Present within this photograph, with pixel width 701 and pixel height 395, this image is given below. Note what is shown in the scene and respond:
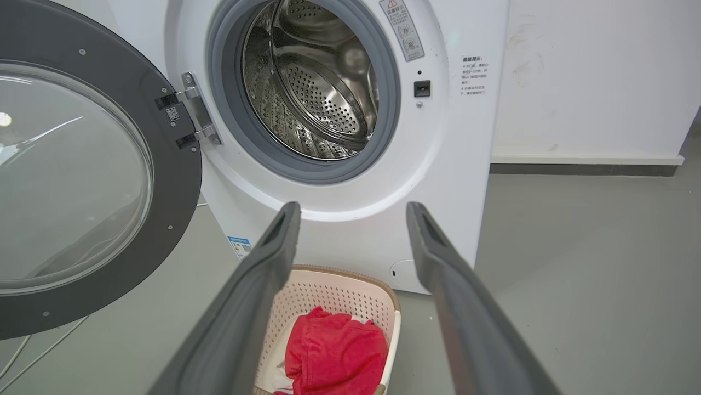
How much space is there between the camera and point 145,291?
2.631 feet

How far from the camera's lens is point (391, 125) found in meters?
0.425

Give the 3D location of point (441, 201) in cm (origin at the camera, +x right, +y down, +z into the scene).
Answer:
(15.8, 1.2, 45.6)

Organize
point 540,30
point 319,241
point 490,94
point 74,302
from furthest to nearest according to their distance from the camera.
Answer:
point 540,30, point 319,241, point 74,302, point 490,94

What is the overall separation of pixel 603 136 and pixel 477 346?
1.104 m

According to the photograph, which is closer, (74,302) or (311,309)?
(74,302)

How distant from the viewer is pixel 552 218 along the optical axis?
2.528 ft

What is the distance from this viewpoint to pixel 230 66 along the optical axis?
1.579ft

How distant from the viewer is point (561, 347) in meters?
0.501

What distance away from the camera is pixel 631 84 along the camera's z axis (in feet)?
2.397

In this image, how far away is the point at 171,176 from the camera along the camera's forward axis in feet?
1.574

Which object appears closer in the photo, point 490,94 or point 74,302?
point 490,94

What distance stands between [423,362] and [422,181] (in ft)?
1.192

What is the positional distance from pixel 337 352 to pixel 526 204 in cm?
72.1

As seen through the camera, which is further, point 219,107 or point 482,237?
point 482,237

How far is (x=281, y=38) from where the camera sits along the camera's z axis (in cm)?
76.3

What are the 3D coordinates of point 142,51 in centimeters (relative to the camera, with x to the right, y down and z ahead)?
(-35.9, -24.9, 46.2)

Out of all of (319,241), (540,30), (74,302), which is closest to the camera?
(74,302)

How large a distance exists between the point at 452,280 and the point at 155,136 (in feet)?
1.719

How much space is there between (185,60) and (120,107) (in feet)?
0.456

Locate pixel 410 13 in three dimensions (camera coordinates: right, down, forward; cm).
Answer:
(7.8, -22.5, 33.4)

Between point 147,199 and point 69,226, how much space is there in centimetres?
10.9

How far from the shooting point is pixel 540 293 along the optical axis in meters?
0.598
